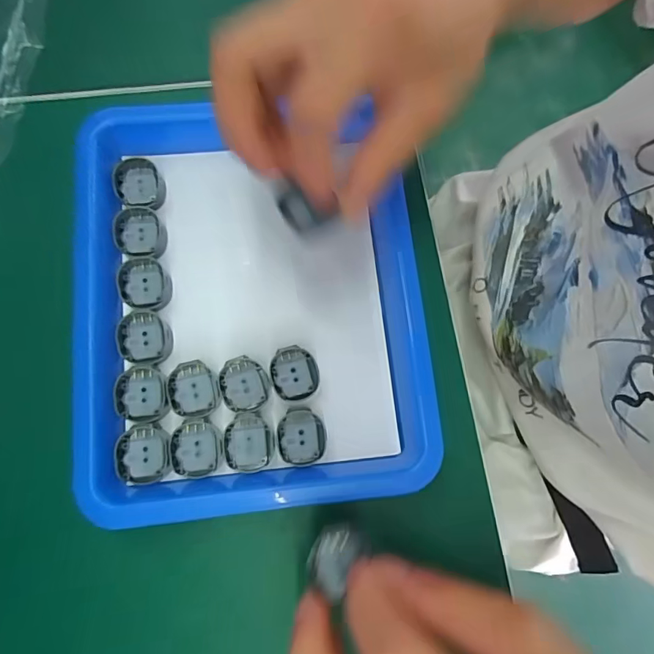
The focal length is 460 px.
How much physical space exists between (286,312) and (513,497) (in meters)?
0.218

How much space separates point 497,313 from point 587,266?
0.058 metres

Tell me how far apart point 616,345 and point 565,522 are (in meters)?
0.165

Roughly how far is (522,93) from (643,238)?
0.321 m

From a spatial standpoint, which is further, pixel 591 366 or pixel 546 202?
pixel 546 202

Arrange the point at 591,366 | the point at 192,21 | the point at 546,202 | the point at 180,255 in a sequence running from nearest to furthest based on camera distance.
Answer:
the point at 591,366, the point at 180,255, the point at 546,202, the point at 192,21

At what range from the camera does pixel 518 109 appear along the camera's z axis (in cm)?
48.1

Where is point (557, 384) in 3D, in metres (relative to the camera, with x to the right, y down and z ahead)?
(0.123, 0.031, 0.244)

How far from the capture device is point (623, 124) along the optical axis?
0.240 m

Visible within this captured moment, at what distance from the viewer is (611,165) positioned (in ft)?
0.813

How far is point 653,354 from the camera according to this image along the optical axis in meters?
0.204

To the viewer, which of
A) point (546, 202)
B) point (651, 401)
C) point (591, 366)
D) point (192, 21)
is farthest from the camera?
point (192, 21)

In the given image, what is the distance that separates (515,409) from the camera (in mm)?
310

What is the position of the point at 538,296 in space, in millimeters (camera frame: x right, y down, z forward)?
(128, -18, 277)

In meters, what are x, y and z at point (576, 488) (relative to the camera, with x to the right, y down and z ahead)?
(0.151, 0.098, 0.276)

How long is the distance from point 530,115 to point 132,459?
496 mm

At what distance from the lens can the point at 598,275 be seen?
0.246 m

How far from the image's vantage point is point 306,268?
9.65 inches

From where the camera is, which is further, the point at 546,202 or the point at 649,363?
the point at 546,202

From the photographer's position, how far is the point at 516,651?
0.491 ft

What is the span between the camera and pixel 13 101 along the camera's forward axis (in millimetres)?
276

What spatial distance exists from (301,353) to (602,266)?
0.552 feet
